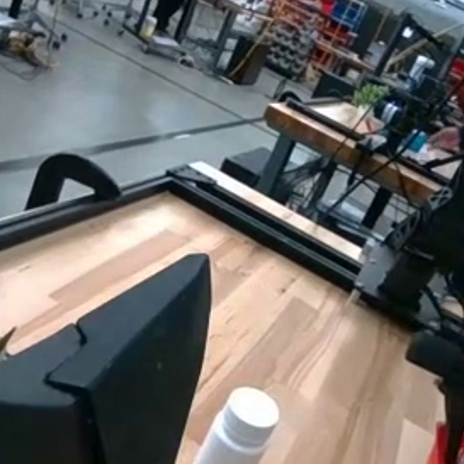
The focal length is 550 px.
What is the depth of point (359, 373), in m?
0.588
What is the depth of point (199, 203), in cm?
80.1
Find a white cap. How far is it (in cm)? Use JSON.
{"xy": [248, 413], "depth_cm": 35.6}
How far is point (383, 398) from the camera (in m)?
0.564
